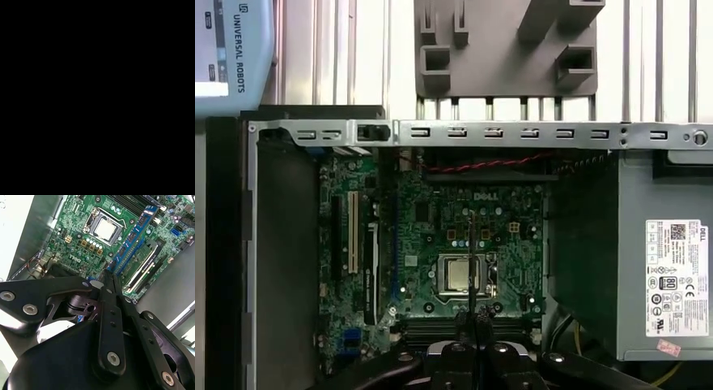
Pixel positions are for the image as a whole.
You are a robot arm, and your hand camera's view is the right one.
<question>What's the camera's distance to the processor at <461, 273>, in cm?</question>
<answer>34.5 centimetres</answer>
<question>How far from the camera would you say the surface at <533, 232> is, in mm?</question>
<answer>352 millimetres</answer>
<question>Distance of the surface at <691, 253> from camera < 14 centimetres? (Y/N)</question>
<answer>N</answer>
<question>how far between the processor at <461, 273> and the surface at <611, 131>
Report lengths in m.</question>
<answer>0.212 metres</answer>
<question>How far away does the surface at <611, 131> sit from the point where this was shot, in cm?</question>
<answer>19.6 centimetres</answer>
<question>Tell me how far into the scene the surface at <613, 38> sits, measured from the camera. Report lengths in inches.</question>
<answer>14.5 inches</answer>
